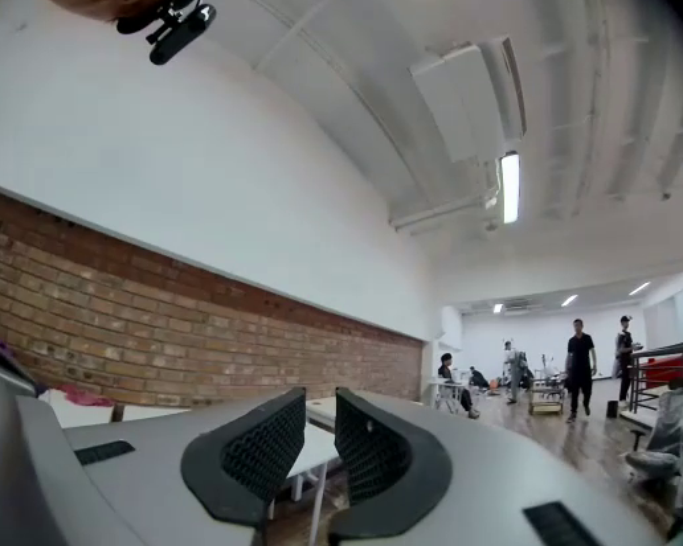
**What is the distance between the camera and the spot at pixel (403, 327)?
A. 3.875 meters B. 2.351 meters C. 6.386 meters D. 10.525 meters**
B

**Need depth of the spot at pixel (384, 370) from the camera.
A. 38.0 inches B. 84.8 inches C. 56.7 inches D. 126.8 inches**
B

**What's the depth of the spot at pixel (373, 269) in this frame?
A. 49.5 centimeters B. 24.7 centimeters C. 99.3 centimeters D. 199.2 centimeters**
D

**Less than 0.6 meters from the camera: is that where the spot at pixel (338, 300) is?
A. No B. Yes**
A

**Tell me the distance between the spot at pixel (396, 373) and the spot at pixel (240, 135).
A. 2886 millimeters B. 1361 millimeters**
A

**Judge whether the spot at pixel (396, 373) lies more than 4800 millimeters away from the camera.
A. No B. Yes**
A

